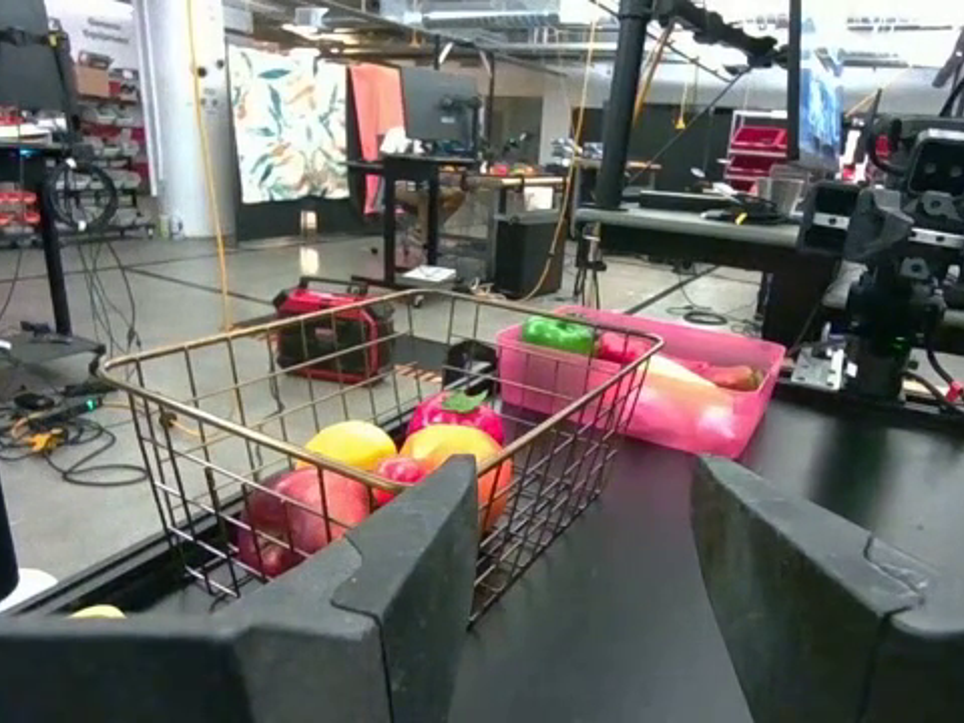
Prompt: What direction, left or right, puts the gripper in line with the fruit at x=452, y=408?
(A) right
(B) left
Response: B

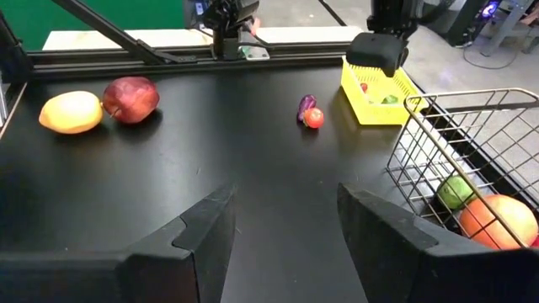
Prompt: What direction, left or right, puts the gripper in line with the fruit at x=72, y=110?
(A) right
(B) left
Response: B

